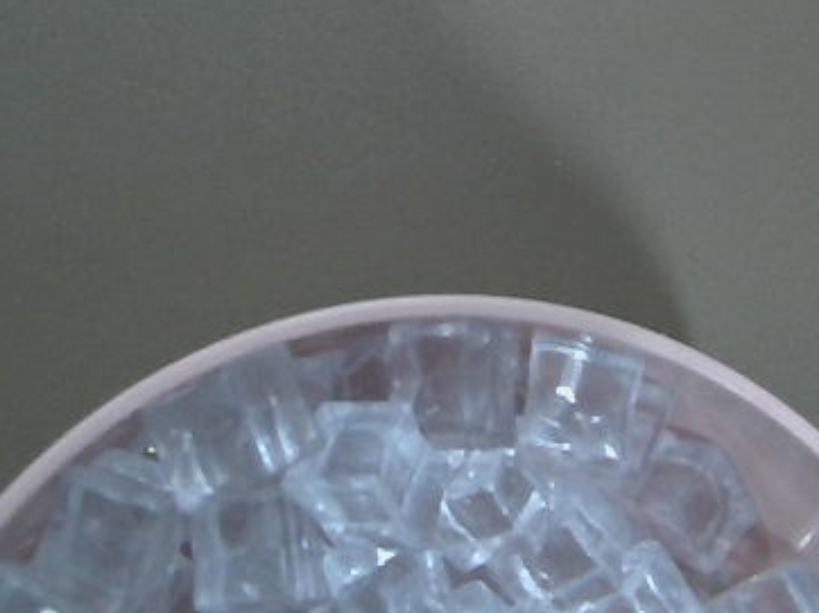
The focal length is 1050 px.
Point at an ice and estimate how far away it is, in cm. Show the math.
Pixel: (256, 544)
Edges: (193, 555), (324, 549)
Size in the image = √((324 − 193)² + (555 − 549)²) = 131 px
Physical size ≈ 2.6 cm
Distance = focal length × physical size / size in the image = 1050 × 2.6 / 131 = 20.8 cm
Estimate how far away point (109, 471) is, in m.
0.184
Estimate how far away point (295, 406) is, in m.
0.197
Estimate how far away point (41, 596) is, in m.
0.187
